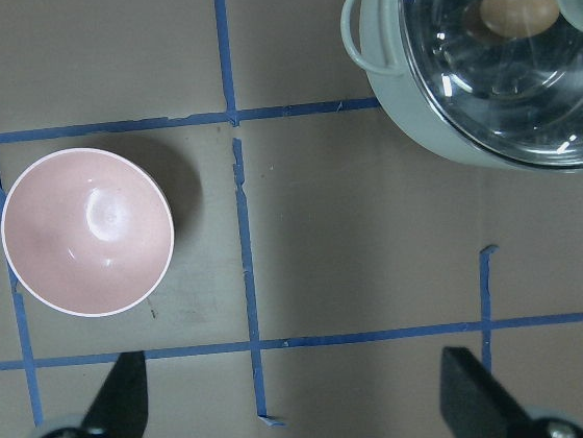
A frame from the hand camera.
What's the straight-line gap from fingertip to the egg at 518,9? Give it in cm. Roughly is fine. Just the number.
34
Tell me how to nudge the arm so it's aiming right at the lid at 496,57. Give it in cm. Roughly is fine. Just the number. Positive means right and down.
19, -14
Depth reading at the lid at 496,57? Give it in cm. Roughly is fine. Just the number.
41
